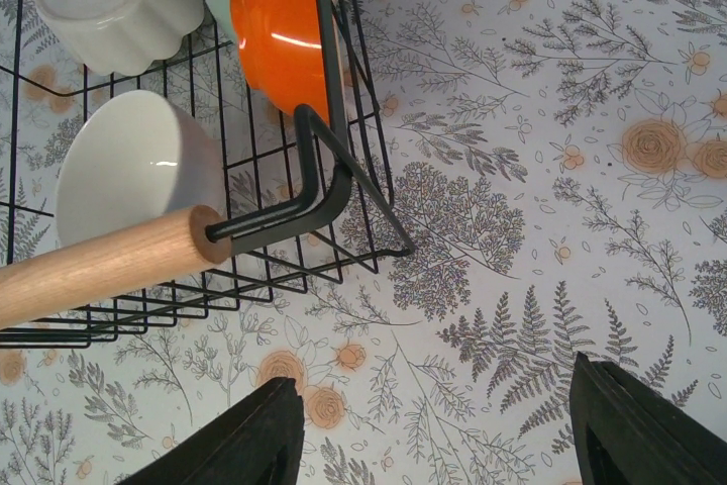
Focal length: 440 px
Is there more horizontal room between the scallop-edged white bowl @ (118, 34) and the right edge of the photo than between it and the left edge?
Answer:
yes
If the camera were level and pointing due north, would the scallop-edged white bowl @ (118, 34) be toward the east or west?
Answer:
west
